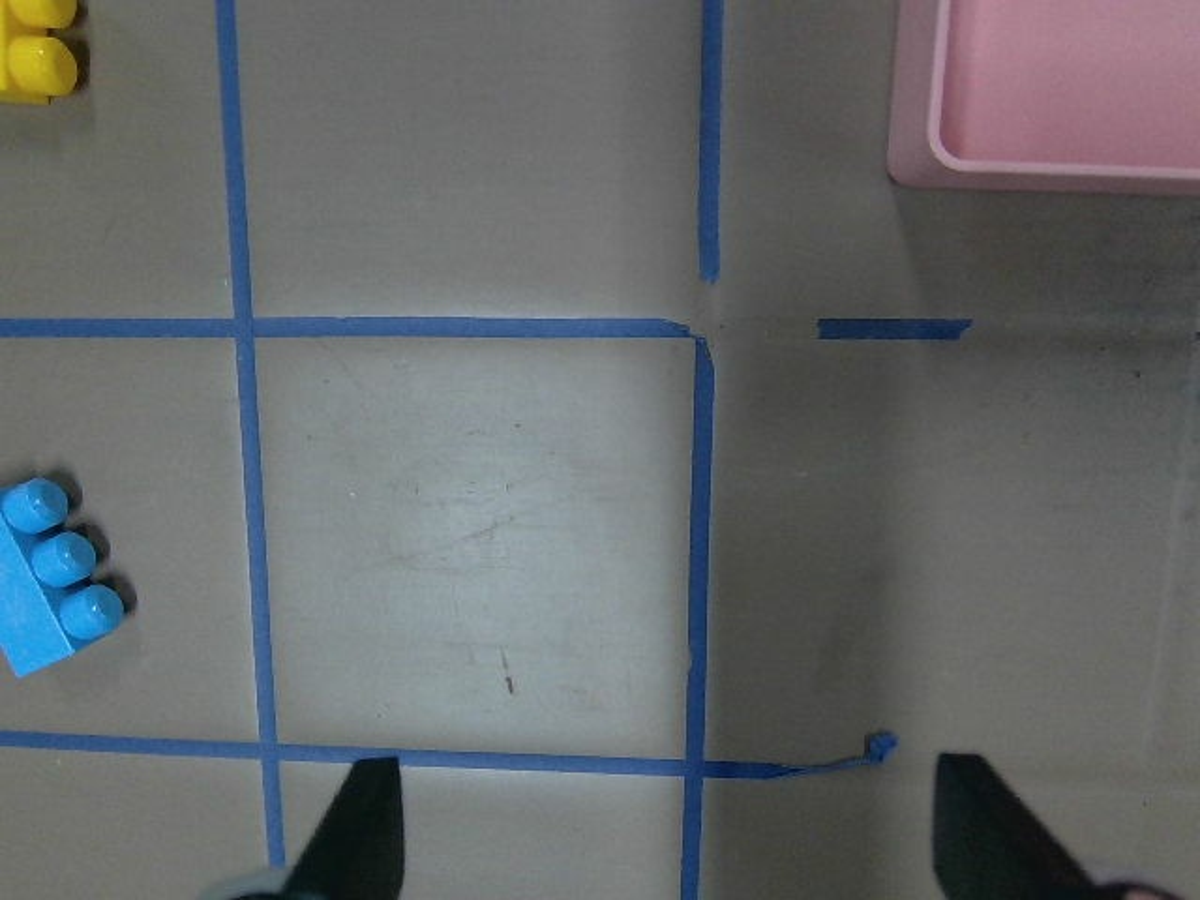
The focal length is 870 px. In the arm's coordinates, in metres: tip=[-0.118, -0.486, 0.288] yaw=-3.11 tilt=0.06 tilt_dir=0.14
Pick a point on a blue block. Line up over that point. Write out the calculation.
Blue block: at (57, 614)
Going straight down, the gripper lands at: (669, 495)
Gap right in the picture ≈ -0.322 m
Gap up in the picture ≈ -0.056 m
Picture right, in the arm's axes = (cos(yaw), sin(yaw)) = (cos(-3.11), sin(-3.11)) = (-1.000, -0.032)
Picture up, in the arm's axes = (-sin(yaw), cos(yaw)) = (0.032, -1.000)
Move = gap right × picture right + gap up × picture up = -0.322 × (-1.000, -0.032) + (-0.056) × (0.032, -1.000) = (0.320, 0.066) m
Target = tip + move = (-0.118, -0.486) + (0.320, 0.066) = (0.202, -0.420) m
Distance to move = √(0.320² + 0.066²) = 0.327 m
Lined up to begin with (within 0.02 m)? 0.327 ≥ 0.02, so no
